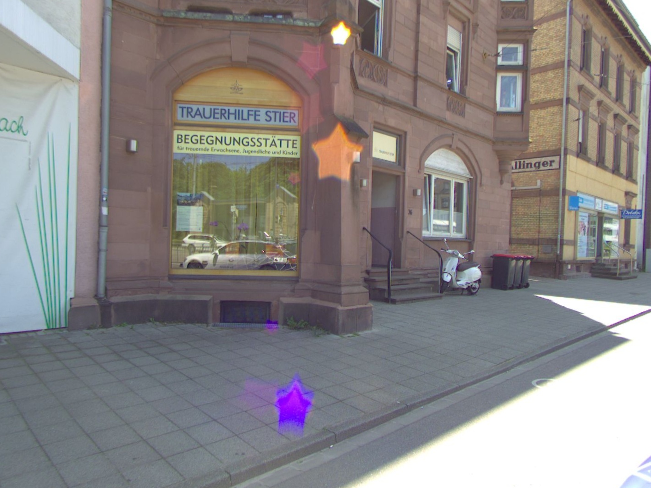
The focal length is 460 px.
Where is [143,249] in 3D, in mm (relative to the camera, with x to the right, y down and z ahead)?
(-2784, 77, 6704)

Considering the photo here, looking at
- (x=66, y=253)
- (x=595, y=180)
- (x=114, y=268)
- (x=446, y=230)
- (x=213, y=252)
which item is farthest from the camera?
(x=595, y=180)

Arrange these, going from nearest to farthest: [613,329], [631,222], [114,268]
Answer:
[114,268], [613,329], [631,222]

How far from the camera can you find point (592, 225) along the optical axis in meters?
25.1

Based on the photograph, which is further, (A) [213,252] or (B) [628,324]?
(B) [628,324]

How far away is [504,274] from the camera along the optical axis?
1463 cm

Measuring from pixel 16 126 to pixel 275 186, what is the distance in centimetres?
387

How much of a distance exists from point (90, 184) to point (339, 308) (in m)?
3.94

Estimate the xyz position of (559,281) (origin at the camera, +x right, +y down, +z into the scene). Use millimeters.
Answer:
(9164, 1443, 19048)

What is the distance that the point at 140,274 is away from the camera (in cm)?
667

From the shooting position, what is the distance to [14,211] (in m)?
5.41

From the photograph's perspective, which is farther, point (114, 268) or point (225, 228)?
point (225, 228)

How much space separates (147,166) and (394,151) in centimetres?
658

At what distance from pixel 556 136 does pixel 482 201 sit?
28.6 ft

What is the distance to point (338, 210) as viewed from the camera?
22.9 ft

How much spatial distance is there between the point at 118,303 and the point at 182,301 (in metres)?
0.92

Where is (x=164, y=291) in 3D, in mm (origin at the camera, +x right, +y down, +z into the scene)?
(-2456, 690, 6725)

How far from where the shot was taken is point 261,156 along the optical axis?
25.6ft

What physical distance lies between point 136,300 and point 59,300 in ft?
3.30

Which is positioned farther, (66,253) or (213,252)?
(213,252)

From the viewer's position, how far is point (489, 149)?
14.9m

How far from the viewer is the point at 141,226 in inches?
262

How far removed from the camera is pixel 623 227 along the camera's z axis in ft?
88.8
